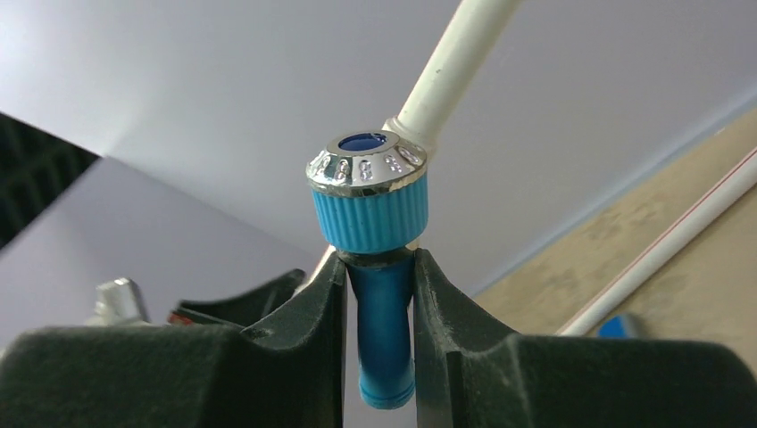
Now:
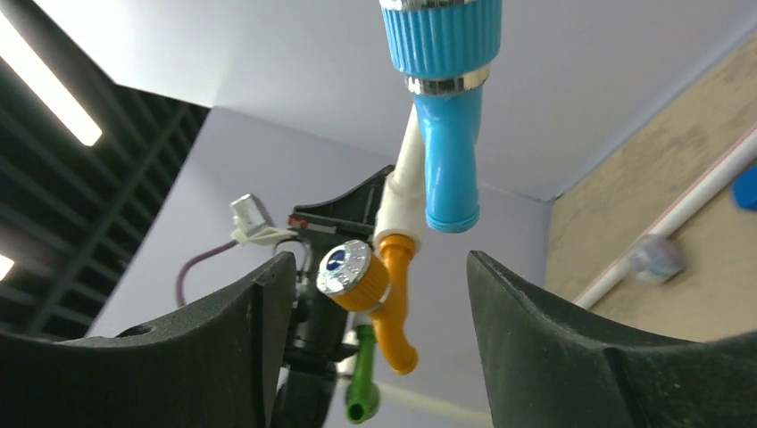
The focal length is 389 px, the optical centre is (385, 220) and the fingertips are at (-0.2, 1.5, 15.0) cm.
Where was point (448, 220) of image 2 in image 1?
[382, 397]
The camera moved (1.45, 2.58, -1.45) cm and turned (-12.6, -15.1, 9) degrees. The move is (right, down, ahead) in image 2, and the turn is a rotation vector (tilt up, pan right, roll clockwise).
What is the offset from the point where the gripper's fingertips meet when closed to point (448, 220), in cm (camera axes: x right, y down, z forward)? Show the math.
Match in image 1: (382, 397)
Lens distortion: small
Without the rotation = (382, 397) rotated by (12.6, 15.1, -9) degrees = (504, 297)
Disparity in y = 297 − 220 = 77 px
Pixels from centre = 297 − 220 = 77 px
Depth = (focal length × move down − pixels from centre × move ahead) ÷ disparity = (389 × 2.58 − 77 × (-1.45)) ÷ 77 = (1003.62 − (-111.65)) ÷ 77 = 1115.27 ÷ 77 = 14.5 cm
Right of the camera = (x − centre x) × depth ÷ focal length = (448 − 385) × 14.5 ÷ 389 = 2.3 cm
Down from the camera = (y − centre y) × depth ÷ focal length = (220 − 220) × 14.5 ÷ 389 = 0.0 cm
From the fingertips = (right, down, depth) − fingertips = (2.3, 0.0, 14.5) − (-0.2, 1.5, 15.0) = (2.5, -1.5, -0.5) cm
Between the fingers? maybe
